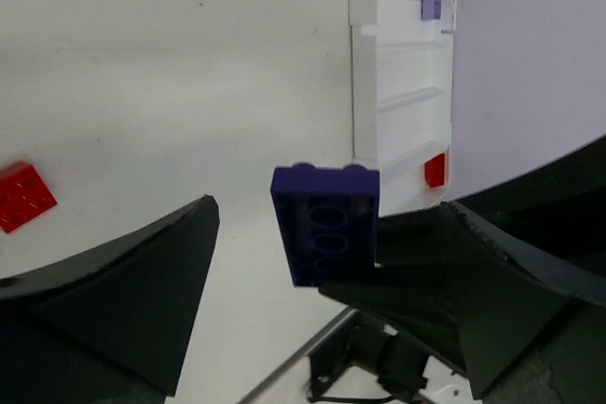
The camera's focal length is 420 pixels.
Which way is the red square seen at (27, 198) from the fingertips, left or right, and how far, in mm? About 190 mm left.
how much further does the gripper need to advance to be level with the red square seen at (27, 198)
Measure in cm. Around 6 cm to go.
